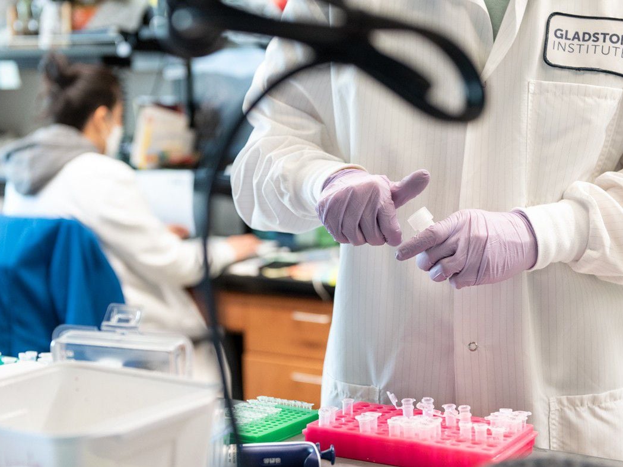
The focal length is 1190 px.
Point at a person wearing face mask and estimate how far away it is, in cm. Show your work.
Pixel: (111, 199)
Edge pixels: (44, 64), (213, 376)
Apparent span = √((213 - 44)² + (376 - 64)²) = 355 px
Actual span ≈ 74.3 cm
Depth = focal length × actual span / apparent span = 1190 × 74.3 / 355 = 249.1 cm
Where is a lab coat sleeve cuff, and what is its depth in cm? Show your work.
Pixel: (559, 232)
Edge pixels: (556, 261), (562, 200)
Apparent span = √((562 - 556)² + (261 - 200)²) = 61 px
Actual span ≈ 7.8 cm
Depth = focal length × actual span / apparent span = 1190 × 7.8 / 61 = 152.2 cm
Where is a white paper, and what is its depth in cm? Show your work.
Pixel: (169, 195)
Edge pixels: (149, 170), (194, 234)
Apparent span = √((194 - 149)² + (234 - 170)²) = 78 px
Actual span ≈ 20.8 cm
Depth = focal length × actual span / apparent span = 1190 × 20.8 / 78 = 317.3 cm
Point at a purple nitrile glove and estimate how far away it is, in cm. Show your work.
Pixel: (474, 247)
Edge pixels: (397, 254), (534, 241)
Apparent span = √((534 - 397)² + (254 - 241)²) = 138 px
Actual span ≈ 17.1 cm
Depth = focal length × actual span / apparent span = 1190 × 17.1 / 138 = 147.5 cm
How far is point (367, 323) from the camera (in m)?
1.616
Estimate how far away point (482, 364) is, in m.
1.559
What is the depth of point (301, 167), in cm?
159.1
